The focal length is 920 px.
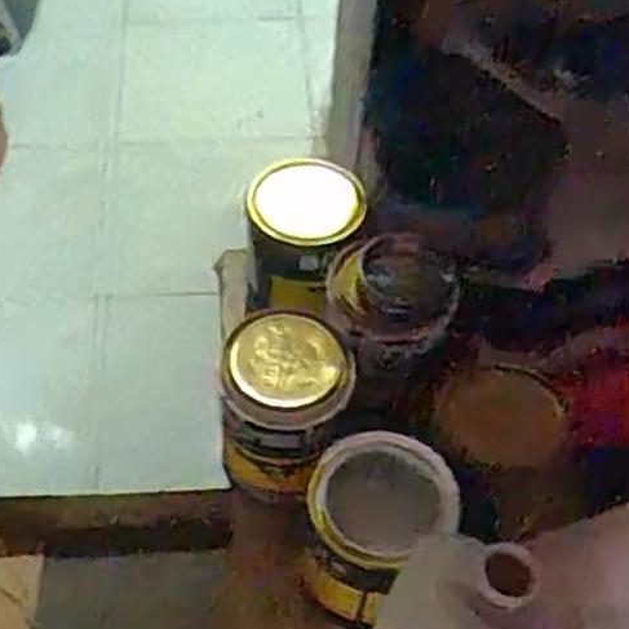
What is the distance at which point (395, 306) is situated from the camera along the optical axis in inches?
30.83

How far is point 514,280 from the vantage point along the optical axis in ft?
2.43

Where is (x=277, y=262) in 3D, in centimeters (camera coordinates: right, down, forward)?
(-3.3, -4.4, 80.6)

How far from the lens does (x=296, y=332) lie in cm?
69.4

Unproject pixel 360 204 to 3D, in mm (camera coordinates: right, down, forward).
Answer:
(38, -90, 775)

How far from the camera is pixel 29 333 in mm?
1519

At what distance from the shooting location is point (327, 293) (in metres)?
0.80

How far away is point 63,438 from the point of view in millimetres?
1595

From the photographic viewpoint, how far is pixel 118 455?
1.59m

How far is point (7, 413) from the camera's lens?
1.59m

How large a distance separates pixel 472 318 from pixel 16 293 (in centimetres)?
95.9

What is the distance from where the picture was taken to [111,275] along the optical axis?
1408 mm

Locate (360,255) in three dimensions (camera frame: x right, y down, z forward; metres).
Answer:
(0.038, -0.048, 0.766)
